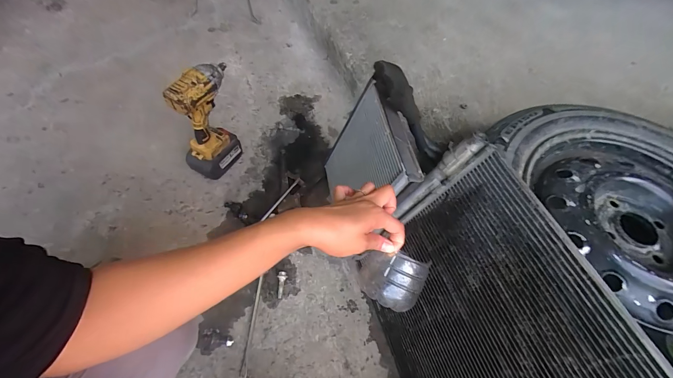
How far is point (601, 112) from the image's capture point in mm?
584

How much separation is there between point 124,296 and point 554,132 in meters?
0.699

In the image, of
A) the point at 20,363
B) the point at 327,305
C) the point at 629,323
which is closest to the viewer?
the point at 20,363

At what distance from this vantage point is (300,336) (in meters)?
0.574

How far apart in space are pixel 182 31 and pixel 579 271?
126.8cm

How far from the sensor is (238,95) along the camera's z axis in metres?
0.910

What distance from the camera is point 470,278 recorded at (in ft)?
1.430

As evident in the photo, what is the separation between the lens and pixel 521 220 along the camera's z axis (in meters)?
0.379

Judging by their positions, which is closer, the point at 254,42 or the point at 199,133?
the point at 199,133

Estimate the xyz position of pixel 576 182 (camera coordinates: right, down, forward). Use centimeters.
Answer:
(41.5, -1.1, 50.2)

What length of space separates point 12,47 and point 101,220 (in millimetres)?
717

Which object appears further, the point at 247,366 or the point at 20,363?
the point at 247,366

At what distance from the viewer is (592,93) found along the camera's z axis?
958 millimetres

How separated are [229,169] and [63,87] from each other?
1.879 ft

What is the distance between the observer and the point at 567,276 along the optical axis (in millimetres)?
338

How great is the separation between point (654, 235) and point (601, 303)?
28.7cm

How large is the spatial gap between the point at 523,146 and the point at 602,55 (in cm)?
100.6

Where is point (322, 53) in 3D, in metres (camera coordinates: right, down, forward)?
(-0.049, -0.487, 1.041)

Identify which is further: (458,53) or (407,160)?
(458,53)

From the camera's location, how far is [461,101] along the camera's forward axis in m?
0.859

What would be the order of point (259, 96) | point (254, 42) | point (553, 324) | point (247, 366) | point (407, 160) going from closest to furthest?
1. point (553, 324)
2. point (407, 160)
3. point (247, 366)
4. point (259, 96)
5. point (254, 42)

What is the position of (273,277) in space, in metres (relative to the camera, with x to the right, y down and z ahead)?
(-0.135, 0.189, 0.620)

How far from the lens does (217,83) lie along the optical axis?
0.572 m
